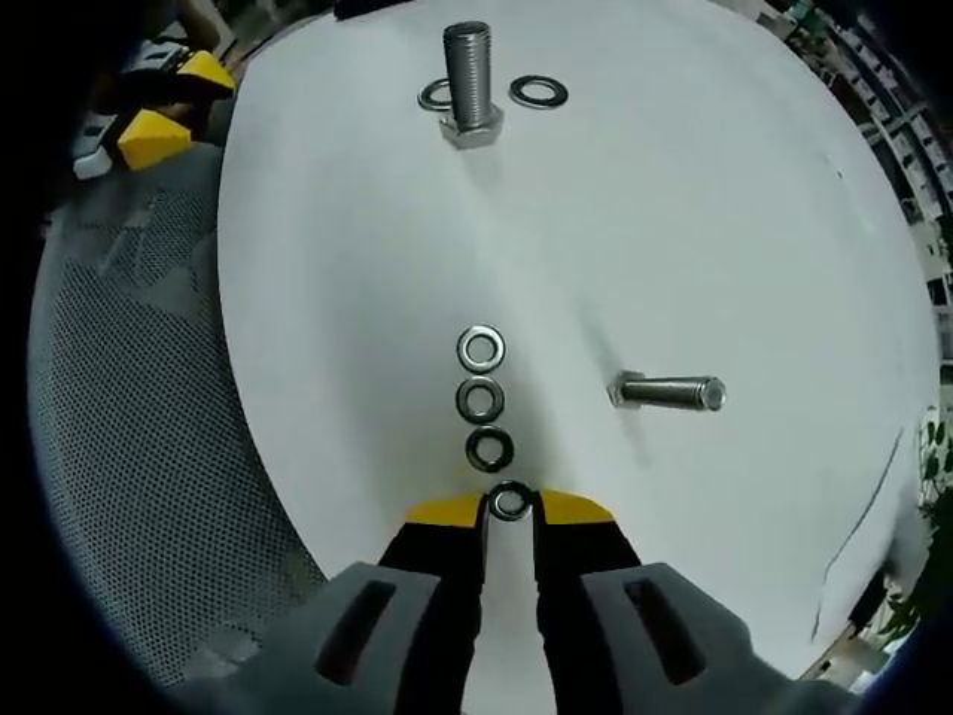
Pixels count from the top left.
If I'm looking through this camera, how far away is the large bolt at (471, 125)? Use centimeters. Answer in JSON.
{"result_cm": 12.5}
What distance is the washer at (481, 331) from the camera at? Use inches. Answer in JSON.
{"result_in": 5.1}
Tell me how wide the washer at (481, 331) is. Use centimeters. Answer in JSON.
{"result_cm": 1.9}
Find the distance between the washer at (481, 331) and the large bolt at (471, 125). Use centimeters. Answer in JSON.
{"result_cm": 10.4}
